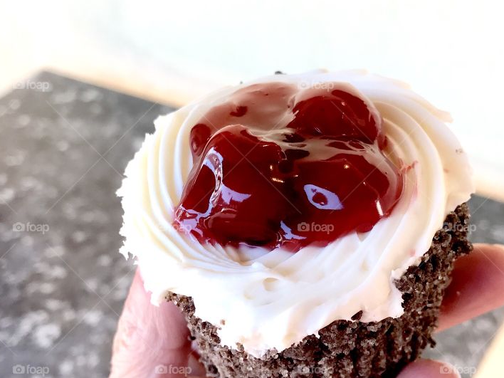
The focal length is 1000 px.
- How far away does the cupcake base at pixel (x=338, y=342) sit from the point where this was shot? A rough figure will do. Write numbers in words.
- Twenty-one centimetres.
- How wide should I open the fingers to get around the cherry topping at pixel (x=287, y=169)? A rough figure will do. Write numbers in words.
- Four centimetres.
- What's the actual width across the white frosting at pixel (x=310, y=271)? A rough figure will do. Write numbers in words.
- Seven centimetres.
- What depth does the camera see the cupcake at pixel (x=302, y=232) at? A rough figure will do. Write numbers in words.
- Twenty centimetres.
